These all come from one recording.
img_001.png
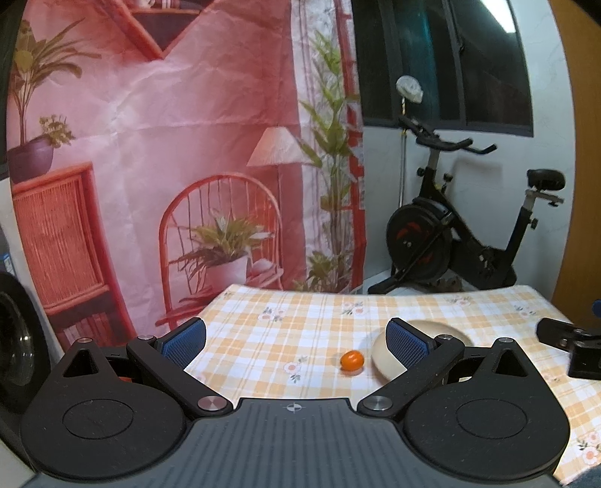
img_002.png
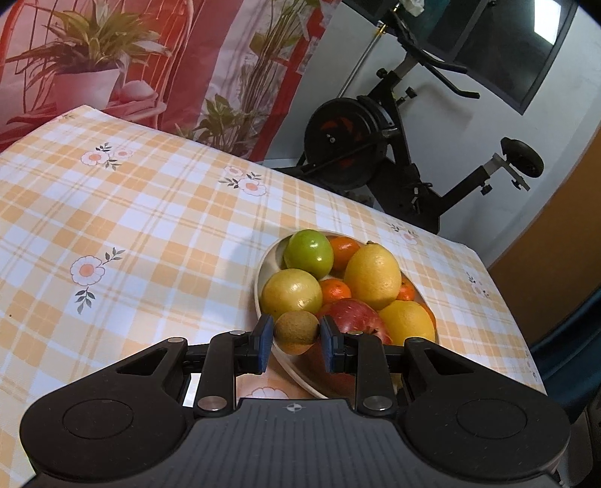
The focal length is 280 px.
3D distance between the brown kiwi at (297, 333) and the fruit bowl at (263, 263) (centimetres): 9.7
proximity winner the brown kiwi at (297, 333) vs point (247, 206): brown kiwi at (297, 333)
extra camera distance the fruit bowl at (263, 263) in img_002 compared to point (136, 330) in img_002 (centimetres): 6.0
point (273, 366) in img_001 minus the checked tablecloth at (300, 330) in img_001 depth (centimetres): -9.9
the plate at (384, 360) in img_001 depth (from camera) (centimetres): 44.3
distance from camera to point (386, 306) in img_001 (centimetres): 62.4
